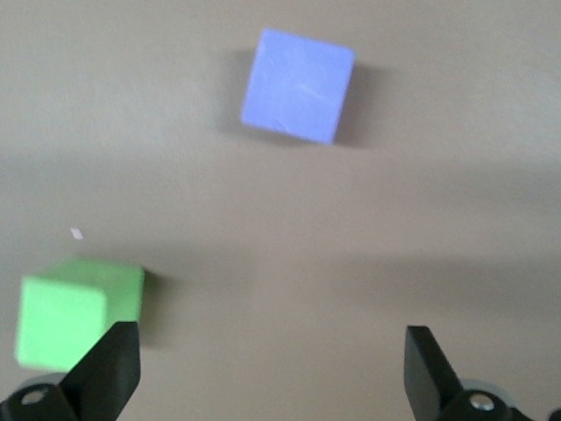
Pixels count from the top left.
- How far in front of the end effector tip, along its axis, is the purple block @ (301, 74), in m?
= 0.128
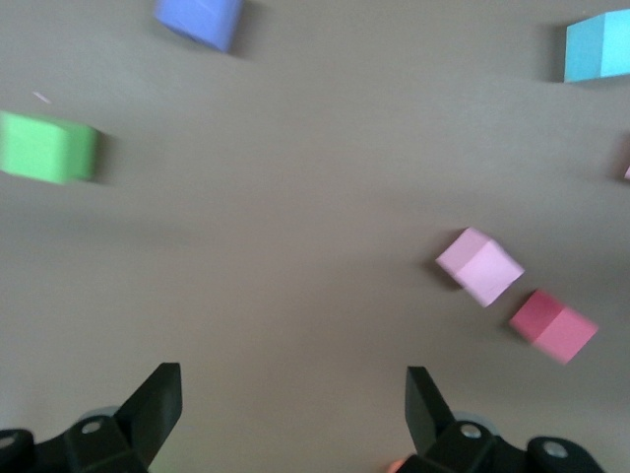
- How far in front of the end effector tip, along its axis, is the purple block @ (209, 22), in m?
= 0.232
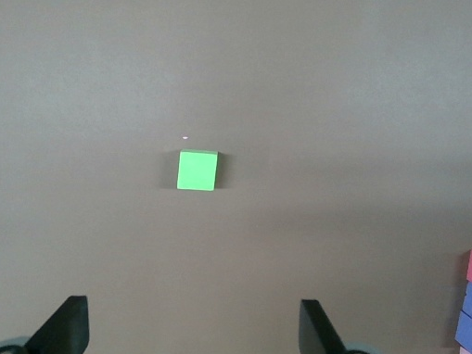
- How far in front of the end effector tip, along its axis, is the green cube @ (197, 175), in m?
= 0.421
